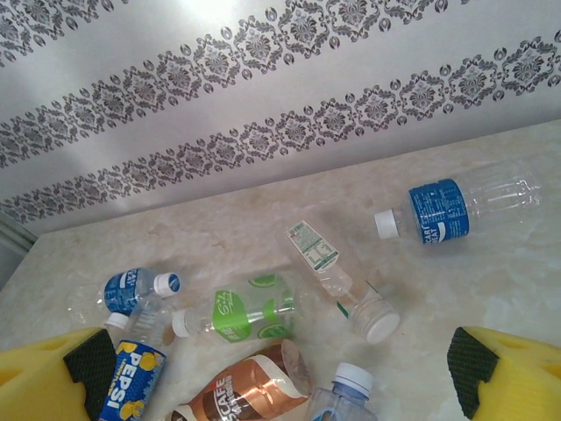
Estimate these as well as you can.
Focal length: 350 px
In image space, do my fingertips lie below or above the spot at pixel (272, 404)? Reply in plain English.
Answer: In the picture, the fingertips are above the spot at pixel (272, 404).
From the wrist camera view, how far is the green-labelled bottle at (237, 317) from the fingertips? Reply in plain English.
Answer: The separation between the fingertips and the green-labelled bottle at (237, 317) measures 27.5 cm.
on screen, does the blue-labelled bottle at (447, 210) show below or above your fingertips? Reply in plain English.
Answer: In the image, the blue-labelled bottle at (447, 210) is above the fingertips.
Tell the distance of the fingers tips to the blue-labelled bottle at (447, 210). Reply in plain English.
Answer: Measured from the fingertips, the blue-labelled bottle at (447, 210) is 29.7 cm away.
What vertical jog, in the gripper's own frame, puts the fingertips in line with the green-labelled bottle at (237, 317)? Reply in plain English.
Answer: The up/down offset of the green-labelled bottle at (237, 317) from the tool axis, in the gripper frame, is 17.8 cm down.
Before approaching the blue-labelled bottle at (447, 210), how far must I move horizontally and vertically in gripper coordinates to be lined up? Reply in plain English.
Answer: The in-plane displacement from the gripper axis to the blue-labelled bottle at (447, 210) amounts to 16.5 cm right and 7.2 cm down.
